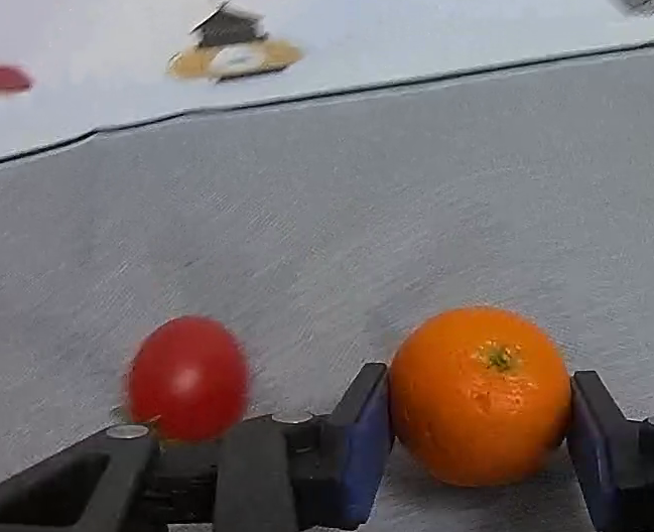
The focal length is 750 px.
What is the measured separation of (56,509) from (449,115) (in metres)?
0.22

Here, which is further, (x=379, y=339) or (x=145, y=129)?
(x=145, y=129)

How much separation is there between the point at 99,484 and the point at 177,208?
158 millimetres

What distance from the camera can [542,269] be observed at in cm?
20.2

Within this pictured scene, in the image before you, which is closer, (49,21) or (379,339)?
(379,339)

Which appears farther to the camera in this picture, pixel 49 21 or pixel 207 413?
pixel 49 21

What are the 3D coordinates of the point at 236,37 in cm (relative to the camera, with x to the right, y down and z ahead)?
(-4.4, -10.2, 33.1)

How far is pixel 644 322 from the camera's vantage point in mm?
182

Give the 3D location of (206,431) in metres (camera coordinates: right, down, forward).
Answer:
(-0.027, 0.036, 0.162)

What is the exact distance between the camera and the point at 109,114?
283 mm

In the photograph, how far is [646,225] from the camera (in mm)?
215

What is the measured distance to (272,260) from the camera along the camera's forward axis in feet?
0.70

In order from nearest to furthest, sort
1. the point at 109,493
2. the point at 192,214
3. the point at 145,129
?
the point at 109,493, the point at 192,214, the point at 145,129

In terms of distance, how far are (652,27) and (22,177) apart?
29.4cm

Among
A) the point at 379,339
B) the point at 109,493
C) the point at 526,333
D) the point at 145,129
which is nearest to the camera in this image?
the point at 109,493

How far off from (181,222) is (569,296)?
0.381 ft

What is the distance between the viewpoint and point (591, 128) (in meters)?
0.26

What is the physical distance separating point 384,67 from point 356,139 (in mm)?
60

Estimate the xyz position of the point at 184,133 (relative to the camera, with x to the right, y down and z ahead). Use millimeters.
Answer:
(-53, -47, 270)

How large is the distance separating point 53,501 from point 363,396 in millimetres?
55

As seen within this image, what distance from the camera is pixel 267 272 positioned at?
20.9 cm

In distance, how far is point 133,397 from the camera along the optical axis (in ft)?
0.55

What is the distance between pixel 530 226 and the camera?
0.713 ft
